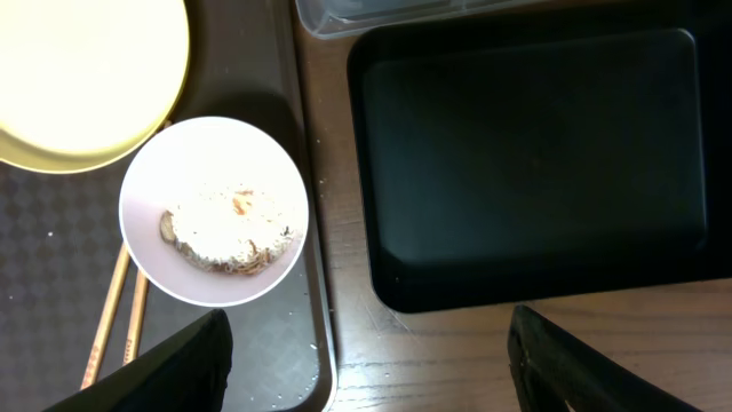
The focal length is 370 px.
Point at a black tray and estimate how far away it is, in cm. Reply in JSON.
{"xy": [540, 166], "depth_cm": 27.9}
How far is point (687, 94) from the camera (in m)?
0.276
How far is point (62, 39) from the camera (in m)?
0.269
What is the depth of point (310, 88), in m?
0.276
